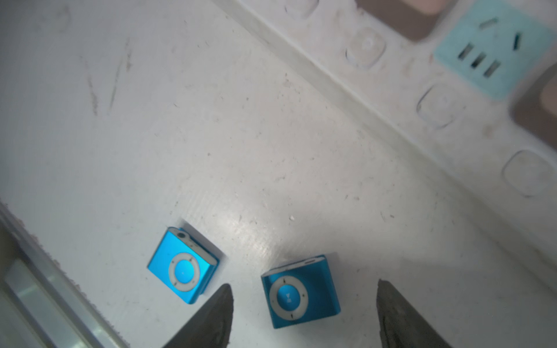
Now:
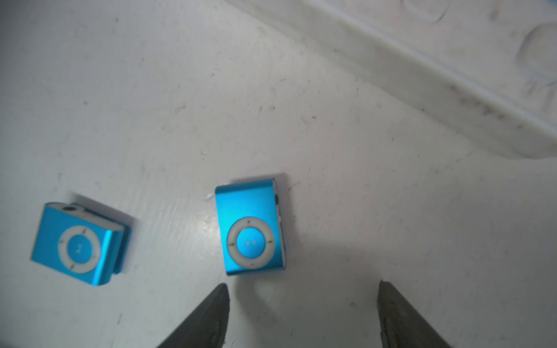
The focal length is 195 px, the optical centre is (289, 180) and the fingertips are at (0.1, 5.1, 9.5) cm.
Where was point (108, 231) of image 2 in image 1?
[207, 264]
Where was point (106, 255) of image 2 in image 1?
[201, 282]
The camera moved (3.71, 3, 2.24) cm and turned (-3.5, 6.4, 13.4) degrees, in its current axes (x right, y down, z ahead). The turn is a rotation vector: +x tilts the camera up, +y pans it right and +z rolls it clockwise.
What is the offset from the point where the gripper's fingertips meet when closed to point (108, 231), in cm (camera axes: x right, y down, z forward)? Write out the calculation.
In image 1: (207, 264)
Lens distortion: small
Corrected for the turn = (207, 264) rotated by (3.5, -6.4, -13.4) degrees = (204, 273)
Disparity in x = 204 − 108 = 96 px
Pixels from centre = 204 − 289 = -85 px
Depth = (focal length × move right − pixels from centre × move ahead) ÷ disparity = (195 × 3.71 − (-85) × 2.24) ÷ 96 = (723.45 − (-190.4)) ÷ 96 = 913.85 ÷ 96 = 9.5 cm
Right of the camera ≈ -8.9 cm
Down from the camera ≈ 2.3 cm
Offset = (right, down, depth) − fingertips = (-8.9, 2.3, 9.5) − (0.1, 5.1, 9.5) = (-9.0, -2.8, 0.0) cm
If I closed now, would that point be between the fingertips? no
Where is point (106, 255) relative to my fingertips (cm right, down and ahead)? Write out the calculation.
In image 1: (201, 282)
Lens distortion: small
Corrected for the turn = (201, 282) rotated by (3.5, -6.4, -13.4) degrees = (203, 292)
Disparity in x = 203 − 106 = 97 px
Pixels from centre = 203 − 289 = -86 px
Depth = (focal length × move right − pixels from centre × move ahead) ÷ disparity = (195 × 3.71 − (-86) × 2.24) ÷ 97 = (723.45 − (-192.64)) ÷ 97 = 916.09 ÷ 97 = 9.4 cm
Right of the camera ≈ -8.9 cm
Down from the camera ≈ 3.4 cm
Offset = (right, down, depth) − fingertips = (-8.9, 3.4, 9.4) − (0.1, 5.1, 9.5) = (-9.0, -1.7, -0.1) cm
If I closed now, would that point be between the fingertips? no
